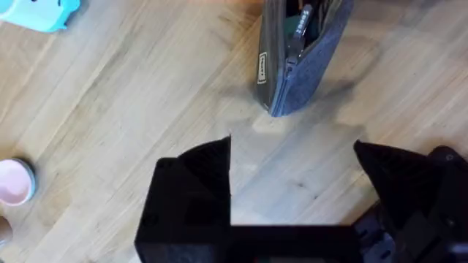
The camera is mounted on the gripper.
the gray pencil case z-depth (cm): 27.3
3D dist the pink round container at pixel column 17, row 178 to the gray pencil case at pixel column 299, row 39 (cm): 50.9
